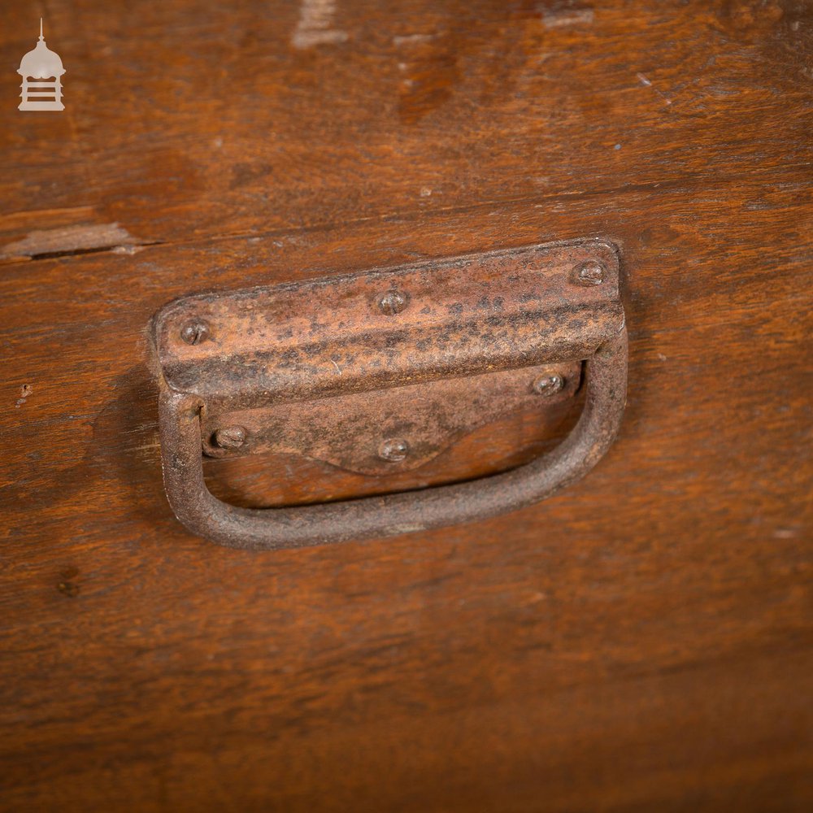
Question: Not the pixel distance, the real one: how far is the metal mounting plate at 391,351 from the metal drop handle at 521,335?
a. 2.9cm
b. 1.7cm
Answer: a

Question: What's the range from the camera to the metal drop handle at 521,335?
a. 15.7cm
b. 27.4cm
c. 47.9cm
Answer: b

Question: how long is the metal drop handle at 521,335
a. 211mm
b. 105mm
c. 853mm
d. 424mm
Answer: b

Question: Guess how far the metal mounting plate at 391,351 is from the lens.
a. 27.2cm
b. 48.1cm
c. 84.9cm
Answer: a

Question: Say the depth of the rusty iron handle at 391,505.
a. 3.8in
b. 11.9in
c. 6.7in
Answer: b

